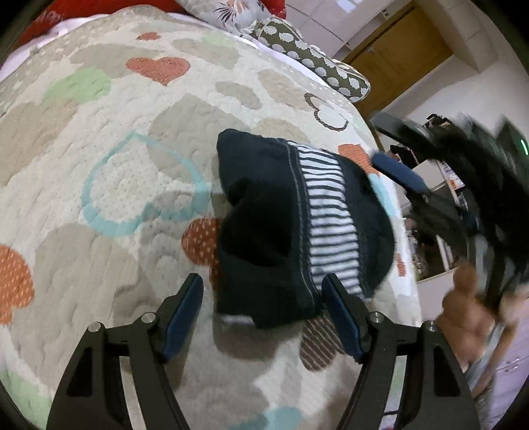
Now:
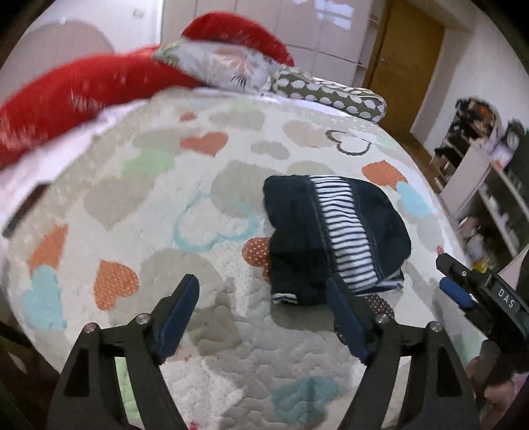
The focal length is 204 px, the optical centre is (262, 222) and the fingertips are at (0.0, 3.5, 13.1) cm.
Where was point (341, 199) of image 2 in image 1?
[332, 179]
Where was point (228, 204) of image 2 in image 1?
[170, 157]
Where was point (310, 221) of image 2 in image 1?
[288, 203]
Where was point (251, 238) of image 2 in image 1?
[196, 218]
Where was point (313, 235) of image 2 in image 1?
[289, 223]
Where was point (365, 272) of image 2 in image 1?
[347, 278]
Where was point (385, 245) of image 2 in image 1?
[374, 243]
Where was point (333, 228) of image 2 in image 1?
[318, 218]
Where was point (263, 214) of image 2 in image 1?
[217, 182]
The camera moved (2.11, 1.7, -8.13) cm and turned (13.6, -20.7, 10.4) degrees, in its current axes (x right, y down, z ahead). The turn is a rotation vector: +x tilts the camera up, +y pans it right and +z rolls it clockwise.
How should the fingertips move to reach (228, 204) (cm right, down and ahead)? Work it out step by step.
Same point in image 1: (170, 157)
Lens distortion: too large to triangulate
Estimated depth ≈ 25.4 cm
Right of the camera = (x - centre x) · depth / focal length = (228 - 262) · 25.4 / 204 = -4.2 cm
Down from the camera = (y - centre y) · depth / focal length = (204 - 222) · 25.4 / 204 = -2.2 cm
Offset = (right, down, depth) - fingertips = (-4.2, -2.2, 25.4) - (0.0, 3.5, 13.1) = (-4.2, -5.7, 12.3) cm
If I closed now, would that point be between the fingertips? no
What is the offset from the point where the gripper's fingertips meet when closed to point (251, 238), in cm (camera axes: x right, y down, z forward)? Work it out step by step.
Same point in image 1: (196, 218)
Lens distortion: small
Without the rotation = (196, 218) rotated by (-13.6, 20.7, -10.4) degrees = (276, 272)
Disparity in y = 272 - 238 = 34 px
Pixels from centre = 272 - 222 = 50 px
Depth = (focal length · move down - pixels from centre · move ahead) / disparity = (204 · 1.7 - 50 · (-8.13)) / 34 = (346.8 - (-406.5)) / 34 = 753.3 / 34 = 22.2 cm
Right of the camera = (x - centre x) · depth / focal length = (251 - 262) · 22.2 / 204 = -1.2 cm
Down from the camera = (y - centre y) · depth / focal length = (238 - 222) · 22.2 / 204 = 1.7 cm
Offset = (right, down, depth) - fingertips = (-1.2, 1.7, 22.2) - (0.0, 3.5, 13.1) = (-1.2, -1.8, 9.1) cm
If I closed now, would that point be between the fingertips? no
